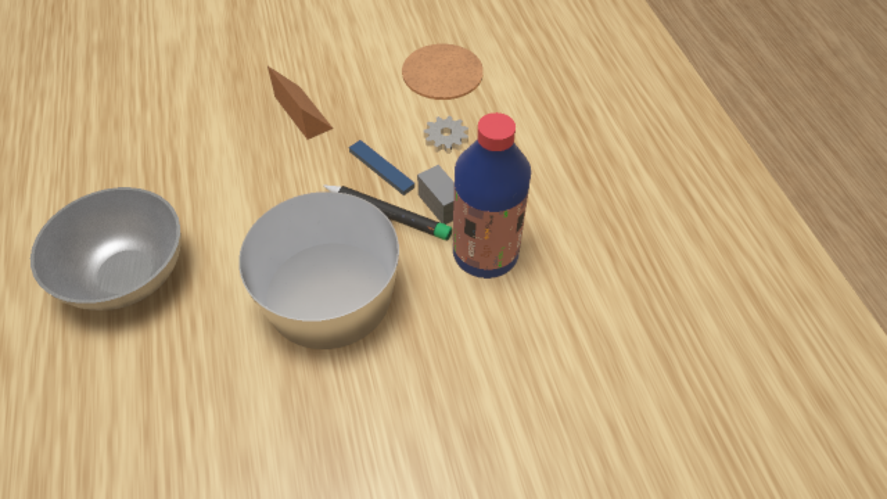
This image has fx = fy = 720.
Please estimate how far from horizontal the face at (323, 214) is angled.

approximately 81°

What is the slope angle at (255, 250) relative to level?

approximately 82°

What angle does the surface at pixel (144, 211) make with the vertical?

approximately 26°

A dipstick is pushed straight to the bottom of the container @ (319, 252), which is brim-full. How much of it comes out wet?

approximately 6 centimeters

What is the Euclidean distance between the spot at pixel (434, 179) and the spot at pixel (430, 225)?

approximately 5 centimeters

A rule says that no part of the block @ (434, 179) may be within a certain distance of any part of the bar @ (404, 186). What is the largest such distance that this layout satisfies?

approximately 1 centimeter

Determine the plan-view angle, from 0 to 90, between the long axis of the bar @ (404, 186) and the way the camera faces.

approximately 45°

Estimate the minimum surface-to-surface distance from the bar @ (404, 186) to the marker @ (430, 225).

approximately 2 centimeters

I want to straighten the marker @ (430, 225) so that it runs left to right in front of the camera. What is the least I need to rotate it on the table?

approximately 26°

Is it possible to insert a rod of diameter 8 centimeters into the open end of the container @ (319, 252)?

yes

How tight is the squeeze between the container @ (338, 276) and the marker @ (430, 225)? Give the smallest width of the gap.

approximately 4 centimeters

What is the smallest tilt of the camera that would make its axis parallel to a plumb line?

approximately 36°

